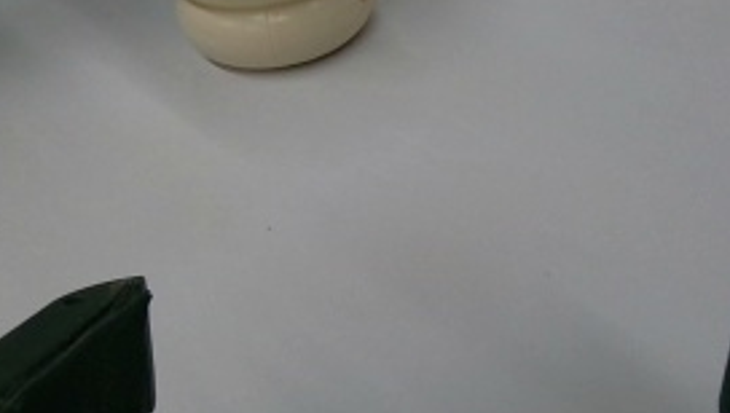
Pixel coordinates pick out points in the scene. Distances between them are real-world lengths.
The estimated distance from the spot at (33, 162) to the spot at (492, 411) is 23.3 centimetres.
In camera coordinates, the spot at (33, 162) has a depth of 27.3 centimetres.
Between the spot at (414, 122) and the spot at (285, 355), the one lying at greater depth is the spot at (414, 122).
The spot at (492, 411) lies at roughly 16.3 centimetres from the camera.
The spot at (674, 266) is at a depth of 19.0 centimetres.
The spot at (433, 218) is at a depth of 21.9 centimetres.
